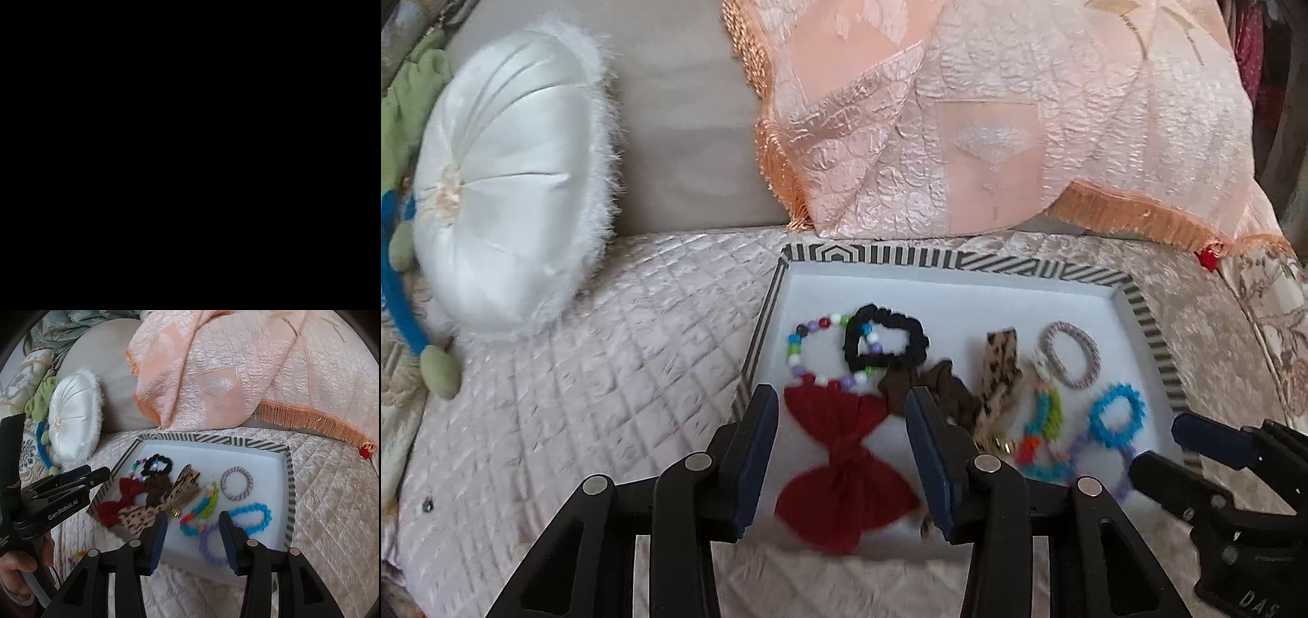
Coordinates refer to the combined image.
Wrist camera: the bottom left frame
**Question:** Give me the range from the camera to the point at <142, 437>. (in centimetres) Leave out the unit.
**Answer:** 34.1

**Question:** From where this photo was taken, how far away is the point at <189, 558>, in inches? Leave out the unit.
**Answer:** 7.0

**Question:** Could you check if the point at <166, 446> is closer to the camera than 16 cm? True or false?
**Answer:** false

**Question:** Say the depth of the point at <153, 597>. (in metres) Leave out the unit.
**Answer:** 0.150

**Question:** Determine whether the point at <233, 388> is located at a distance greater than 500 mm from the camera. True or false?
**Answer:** false

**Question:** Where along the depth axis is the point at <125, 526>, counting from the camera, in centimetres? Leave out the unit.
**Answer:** 18.7

